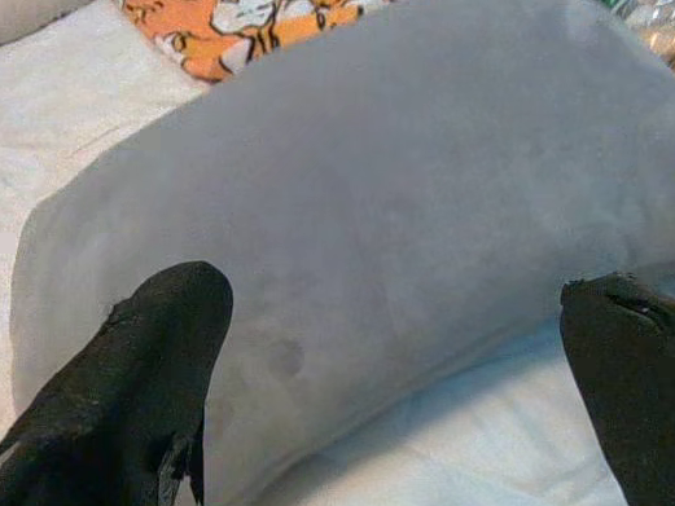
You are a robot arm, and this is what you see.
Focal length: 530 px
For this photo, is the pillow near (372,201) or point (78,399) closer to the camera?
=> Point (78,399).
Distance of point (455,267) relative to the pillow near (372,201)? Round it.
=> 2 inches.
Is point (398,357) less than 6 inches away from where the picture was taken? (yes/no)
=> No.
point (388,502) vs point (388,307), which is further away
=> Point (388,502).
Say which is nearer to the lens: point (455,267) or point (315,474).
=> Point (455,267).
